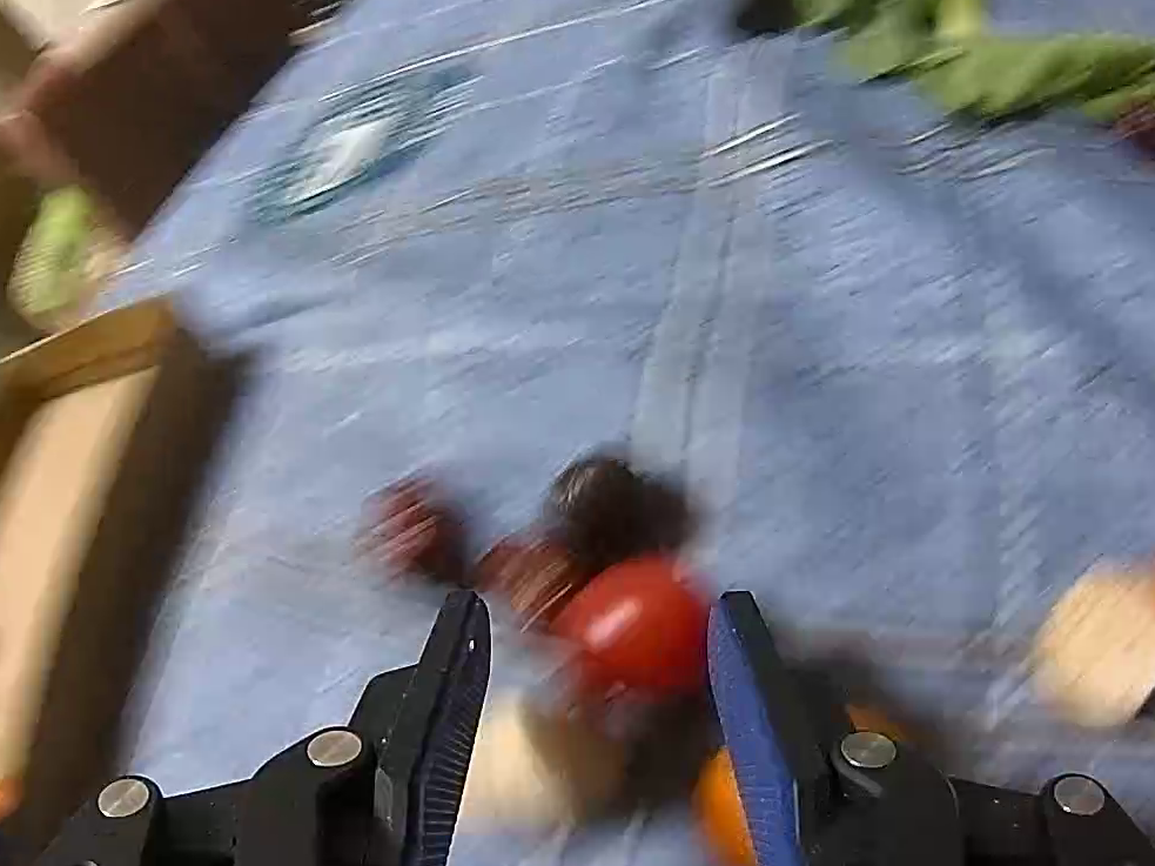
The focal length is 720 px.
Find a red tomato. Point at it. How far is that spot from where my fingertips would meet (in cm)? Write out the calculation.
Where the fingertips would meet: at (599, 623), depth ≈ 12.9 cm
Red tomato: at (635, 629), depth ≈ 12.5 cm
Ahead = object depth - fingertip depth = 12.5 - 12.9 = -0.4 cm
Right of the fingertips ≈ 0.6 cm
Down from the fingertips ≈ 0.0 cm
Total distance = sqrt(ahead^2 + right^2 + down^2) = sqrt((-0.4)^2 + 0.6^2 + 0.0^2) = 0.7 cm
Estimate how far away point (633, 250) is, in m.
0.215
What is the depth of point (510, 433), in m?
0.196
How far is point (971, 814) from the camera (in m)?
0.069
